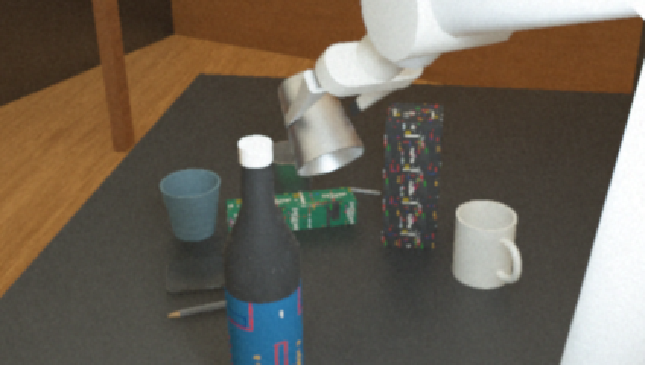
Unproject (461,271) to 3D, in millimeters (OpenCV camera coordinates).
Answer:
(180, 115, 1020)

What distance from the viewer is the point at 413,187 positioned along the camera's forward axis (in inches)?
41.45

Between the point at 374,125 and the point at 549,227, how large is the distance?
17.12 inches

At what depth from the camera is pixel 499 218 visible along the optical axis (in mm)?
1037

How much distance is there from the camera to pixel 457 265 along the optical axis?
3.368ft

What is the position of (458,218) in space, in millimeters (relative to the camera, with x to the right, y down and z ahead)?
(174, 45, 1000)

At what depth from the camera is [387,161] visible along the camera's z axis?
3.415 ft

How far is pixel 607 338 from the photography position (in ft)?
1.713

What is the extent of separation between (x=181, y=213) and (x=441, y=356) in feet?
1.354

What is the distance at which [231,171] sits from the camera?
1.311 meters

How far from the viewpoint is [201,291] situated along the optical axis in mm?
1011

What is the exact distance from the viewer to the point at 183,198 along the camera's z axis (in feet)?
3.520

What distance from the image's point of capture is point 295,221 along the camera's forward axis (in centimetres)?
113.7

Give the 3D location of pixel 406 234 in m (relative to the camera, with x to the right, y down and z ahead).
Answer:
(0.117, 0.073, 1.089)

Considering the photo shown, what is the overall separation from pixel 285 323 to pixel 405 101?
2.898ft
